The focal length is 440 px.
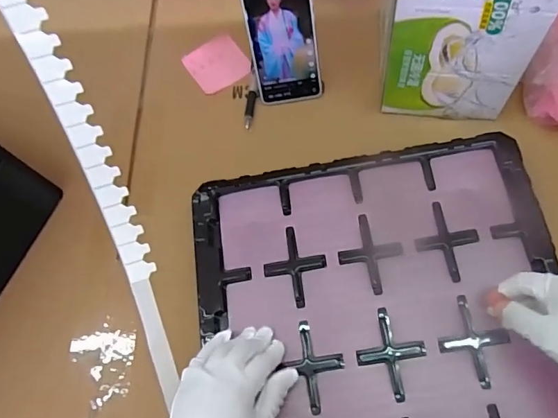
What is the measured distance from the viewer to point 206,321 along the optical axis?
0.47 m

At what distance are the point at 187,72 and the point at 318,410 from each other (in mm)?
465

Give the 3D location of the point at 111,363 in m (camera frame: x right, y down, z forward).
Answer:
(-0.184, 0.171, 0.493)

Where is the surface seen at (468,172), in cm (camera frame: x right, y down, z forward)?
(21.4, -4.0, 49.2)

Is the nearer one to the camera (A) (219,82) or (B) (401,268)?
(B) (401,268)

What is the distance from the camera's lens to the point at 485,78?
46.5cm

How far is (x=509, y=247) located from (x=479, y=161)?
102 mm

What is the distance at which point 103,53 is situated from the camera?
625 mm

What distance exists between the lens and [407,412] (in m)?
0.41

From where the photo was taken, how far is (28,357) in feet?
1.90

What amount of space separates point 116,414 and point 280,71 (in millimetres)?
434

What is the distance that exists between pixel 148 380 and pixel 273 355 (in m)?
0.16

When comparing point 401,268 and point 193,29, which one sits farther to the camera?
point 193,29

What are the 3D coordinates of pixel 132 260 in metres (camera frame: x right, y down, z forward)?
(-0.147, 0.052, 0.455)

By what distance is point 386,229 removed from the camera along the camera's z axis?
1.585 ft

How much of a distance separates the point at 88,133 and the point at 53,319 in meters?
0.30

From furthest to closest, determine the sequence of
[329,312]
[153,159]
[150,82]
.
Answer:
[150,82] > [153,159] > [329,312]

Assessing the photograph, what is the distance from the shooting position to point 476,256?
0.46 meters

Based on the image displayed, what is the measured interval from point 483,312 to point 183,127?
42.2 centimetres

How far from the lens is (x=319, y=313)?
46.2cm

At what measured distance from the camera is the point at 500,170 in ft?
1.58

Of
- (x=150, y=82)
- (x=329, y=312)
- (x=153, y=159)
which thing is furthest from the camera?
(x=150, y=82)
